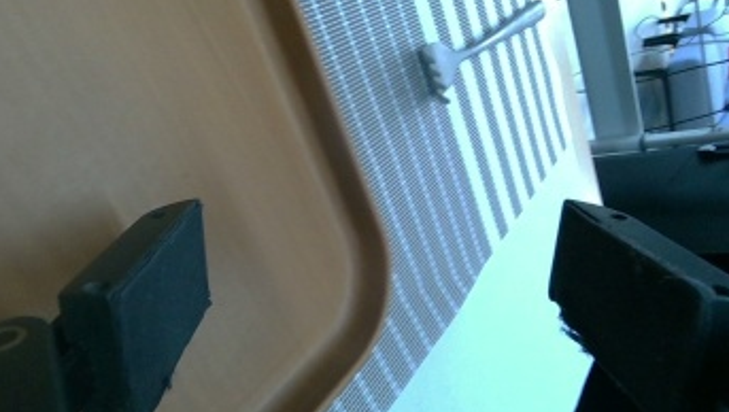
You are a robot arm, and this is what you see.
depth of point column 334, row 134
14.8cm

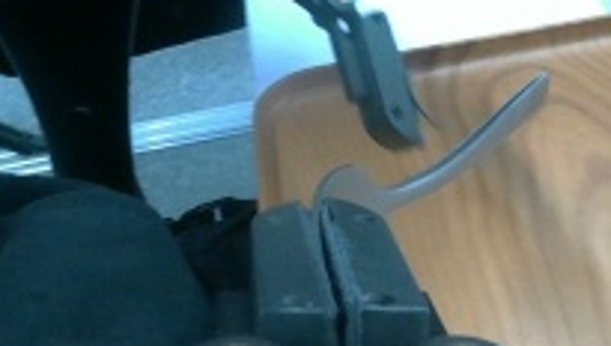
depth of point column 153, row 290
27.0cm

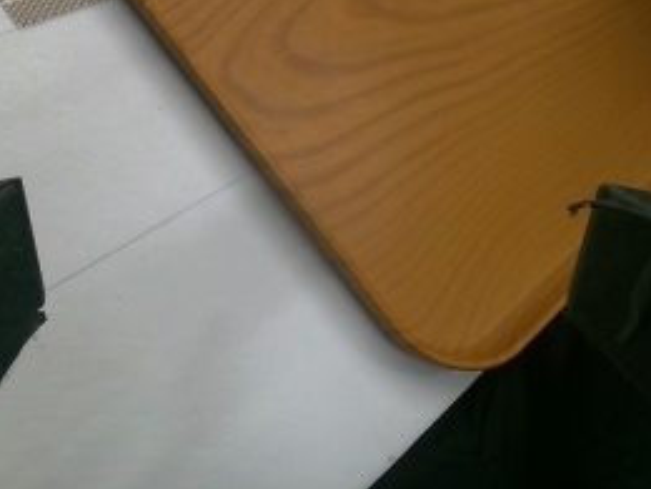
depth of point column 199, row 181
18.8cm

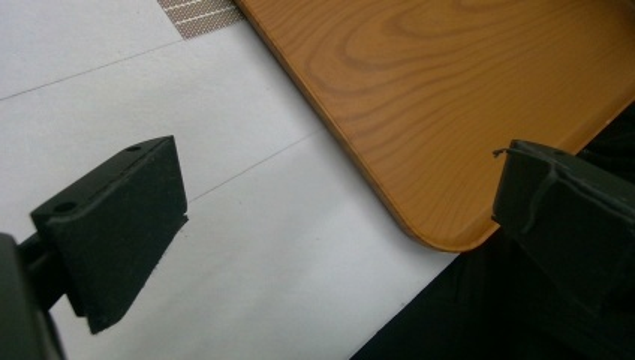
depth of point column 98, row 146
15.9cm

